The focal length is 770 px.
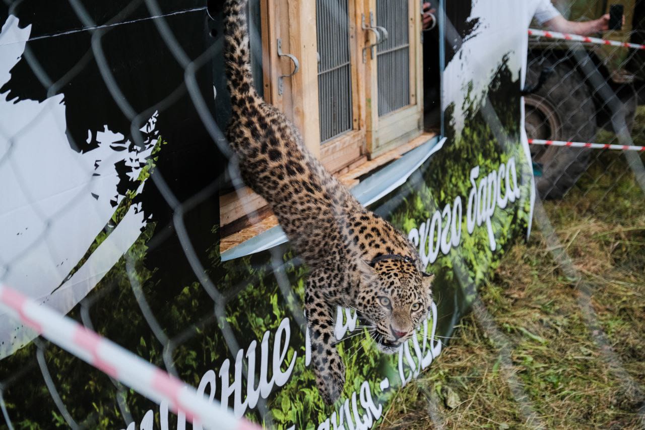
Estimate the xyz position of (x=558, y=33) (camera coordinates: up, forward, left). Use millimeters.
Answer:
(938, 3969, -1214)

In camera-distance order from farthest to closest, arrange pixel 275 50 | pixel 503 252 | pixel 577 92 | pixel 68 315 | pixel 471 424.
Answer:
pixel 577 92 → pixel 503 252 → pixel 471 424 → pixel 275 50 → pixel 68 315

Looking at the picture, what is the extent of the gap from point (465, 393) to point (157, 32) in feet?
6.38

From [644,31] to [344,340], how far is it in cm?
309

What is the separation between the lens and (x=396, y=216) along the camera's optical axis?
8.29ft

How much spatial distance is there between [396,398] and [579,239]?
5.73 feet

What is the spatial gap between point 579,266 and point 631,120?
129 centimetres

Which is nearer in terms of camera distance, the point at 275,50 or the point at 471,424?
the point at 275,50

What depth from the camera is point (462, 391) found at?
2910 mm

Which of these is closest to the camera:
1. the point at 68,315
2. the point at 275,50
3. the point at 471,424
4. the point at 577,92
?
the point at 68,315

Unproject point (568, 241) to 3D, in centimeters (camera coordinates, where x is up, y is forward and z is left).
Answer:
(-14, 400, -128)

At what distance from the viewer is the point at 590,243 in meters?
3.99

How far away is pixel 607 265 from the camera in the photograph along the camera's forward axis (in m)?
3.83

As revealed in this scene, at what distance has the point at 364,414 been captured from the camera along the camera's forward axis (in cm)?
255

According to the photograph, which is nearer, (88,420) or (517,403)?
(88,420)

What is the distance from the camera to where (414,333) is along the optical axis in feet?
8.47

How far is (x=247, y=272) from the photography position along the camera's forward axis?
1.91 metres

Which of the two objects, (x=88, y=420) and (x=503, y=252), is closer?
(x=88, y=420)

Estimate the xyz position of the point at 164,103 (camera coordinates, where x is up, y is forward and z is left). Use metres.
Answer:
(0.22, 1.53, 0.31)

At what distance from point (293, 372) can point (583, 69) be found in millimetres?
3031

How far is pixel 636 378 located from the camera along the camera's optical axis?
3.01 meters

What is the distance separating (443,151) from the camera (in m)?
2.93

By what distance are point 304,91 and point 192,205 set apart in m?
0.48
